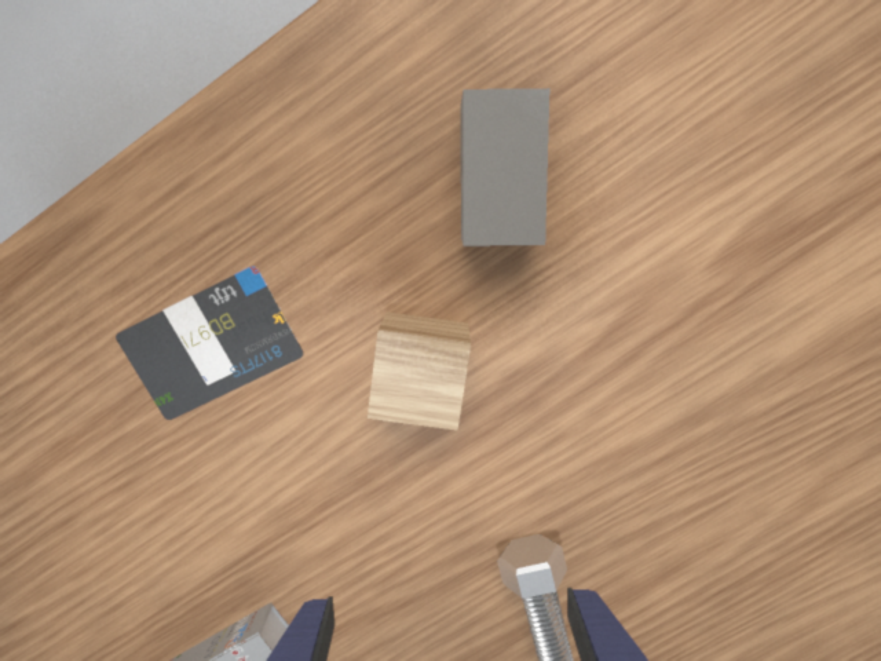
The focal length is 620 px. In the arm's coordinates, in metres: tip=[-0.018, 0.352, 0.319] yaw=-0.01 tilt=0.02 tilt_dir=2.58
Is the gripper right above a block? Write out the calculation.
Block: at (504, 165)
Where the gripper would land: (446, 317)
Gap right in the picture ≈ 0.026 m
Gap up in the picture ≈ 0.074 m
Picture right, in the arm's axes = (cos(yaw), sin(yaw)) = (cos(-0.01), sin(-0.01)) = (1.000, -0.010)
Picture up, in the arm's axes = (-sin(yaw), cos(yaw)) = (0.010, 1.000)
Move = gap right × picture right + gap up × picture up = 0.026 × (1.000, -0.010) + 0.074 × (0.010, 1.000) = (0.027, 0.074) m
New position = tip + move = (-0.018, 0.352) + (0.027, 0.074) = (0.009, 0.426) m
Distance to move = √(0.027² + 0.074²) = 0.079 m
Lined up (within 0.02 m)? 0.079 ≥ 0.02, so no
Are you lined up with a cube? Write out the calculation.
Cube: at (419, 371)
Where the gripper would land: (446, 317)
Gap right in the picture ≈ -0.013 m
Gap up in the picture ≈ -0.016 m
Picture right, in the arm's axes = (cos(yaw), sin(yaw)) = (cos(-0.01), sin(-0.01)) = (1.000, -0.010)
Picture up, in the arm's axes = (-sin(yaw), cos(yaw)) = (0.010, 1.000)
Move = gap right × picture right + gap up × picture up = -0.013 × (1.000, -0.010) + (-0.016) × (0.010, 1.000) = (-0.013, -0.016) m
New position = tip + move = (-0.018, 0.352) + (-0.013, -0.016) = (-0.031, 0.336) m
Distance to move = √((-0.013)² + (-0.016)²) = 0.021 m
Lined up (within 0.02 m)? 0.021 ≥ 0.02, so no
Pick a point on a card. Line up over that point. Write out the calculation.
Card: at (209, 343)
Where the gripper would land: (446, 317)
Gap right in the picture ≈ -0.125 m
Gap up in the picture ≈ -0.010 m
Picture right, in the arm's axes = (cos(yaw), sin(yaw)) = (cos(-0.01), sin(-0.01)) = (1.000, -0.010)
Picture up, in the arm's axes = (-sin(yaw), cos(yaw)) = (0.010, 1.000)
Move = gap right × picture right + gap up × picture up = -0.125 × (1.000, -0.010) + (-0.010) × (0.010, 1.000) = (-0.125, -0.009) m
New position = tip + move = (-0.018, 0.352) + (-0.125, -0.009) = (-0.143, 0.343) m
Distance to move = √((-0.125)² + (-0.009)²) = 0.125 m
Lined up before the move (within 0.02 m)? 0.125 ≥ 0.02, so no
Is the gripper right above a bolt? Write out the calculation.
Bolt: at (537, 584)
Where the gripper would land: (446, 317)
Gap right in the picture ≈ 0.043 m
Gap up in the picture ≈ -0.137 m
Picture right, in the arm's axes = (cos(yaw), sin(yaw)) = (cos(-0.01), sin(-0.01)) = (1.000, -0.010)
Picture up, in the arm's axes = (-sin(yaw), cos(yaw)) = (0.010, 1.000)
Move = gap right × picture right + gap up × picture up = 0.043 × (1.000, -0.010) + (-0.137) × (0.010, 1.000) = (0.042, -0.137) m
New position = tip + move = (-0.018, 0.352) + (0.042, -0.137) = (0.024, 0.215) m
Distance to move = √(0.042² + (-0.137)²) = 0.143 m
Lined up (within 0.02 m)? 0.143 ≥ 0.02, so no
